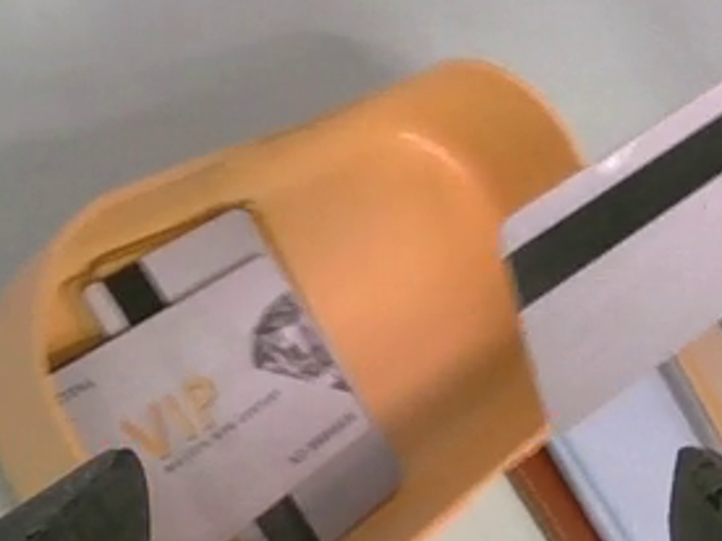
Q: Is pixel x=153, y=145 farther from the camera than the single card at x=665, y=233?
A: Yes
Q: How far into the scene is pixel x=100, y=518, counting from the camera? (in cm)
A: 12.6
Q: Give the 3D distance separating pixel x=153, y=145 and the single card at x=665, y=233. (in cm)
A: 14.8
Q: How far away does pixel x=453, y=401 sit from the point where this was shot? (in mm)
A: 330
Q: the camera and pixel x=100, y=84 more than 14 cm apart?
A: Yes
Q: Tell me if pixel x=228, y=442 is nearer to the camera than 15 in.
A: Yes
